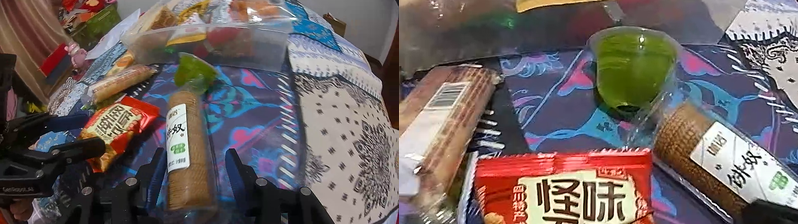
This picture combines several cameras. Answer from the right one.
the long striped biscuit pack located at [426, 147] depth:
128 mm
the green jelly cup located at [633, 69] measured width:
46 mm
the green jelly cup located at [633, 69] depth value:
191 mm
